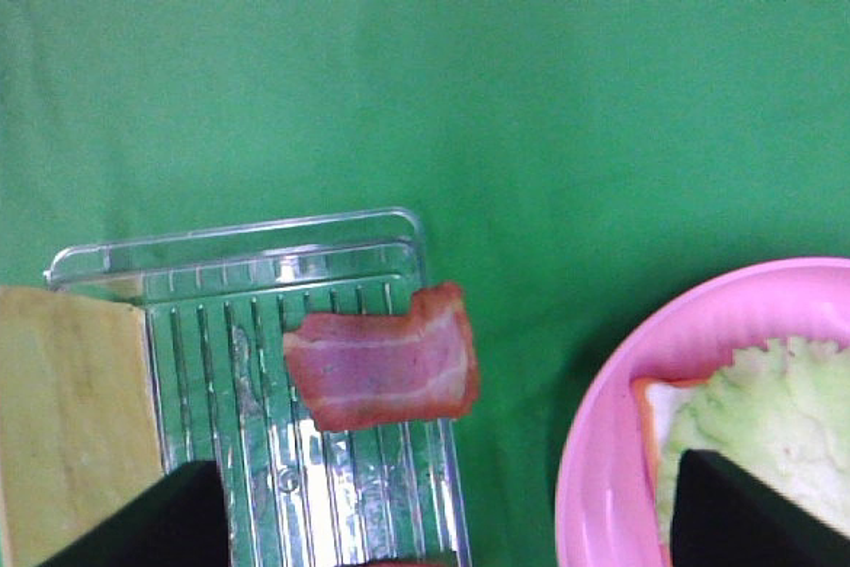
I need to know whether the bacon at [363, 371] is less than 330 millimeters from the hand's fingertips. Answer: yes
